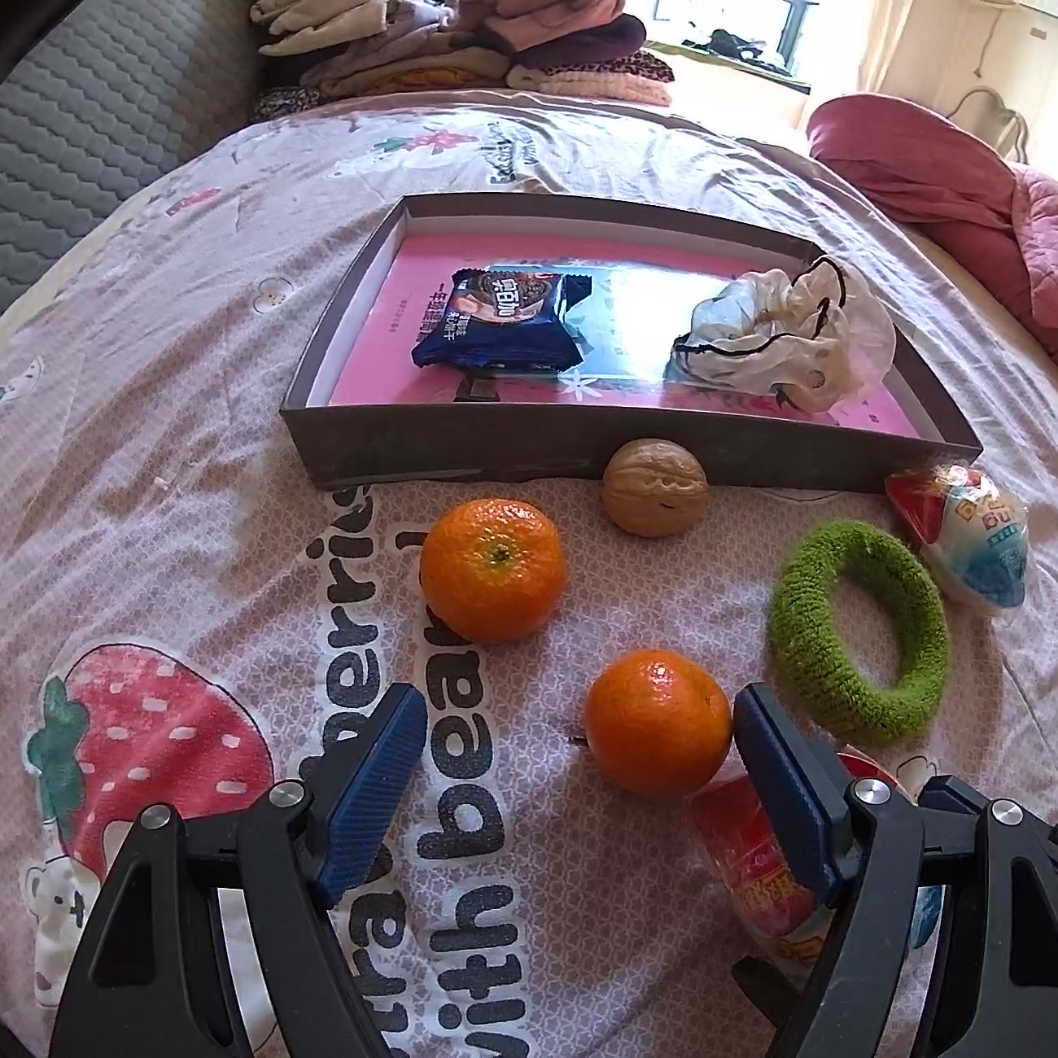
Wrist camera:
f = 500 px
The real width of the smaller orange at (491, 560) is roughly 38 mm.
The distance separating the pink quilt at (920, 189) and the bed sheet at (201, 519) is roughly 959 mm.
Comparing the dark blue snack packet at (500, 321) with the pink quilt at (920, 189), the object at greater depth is the pink quilt.
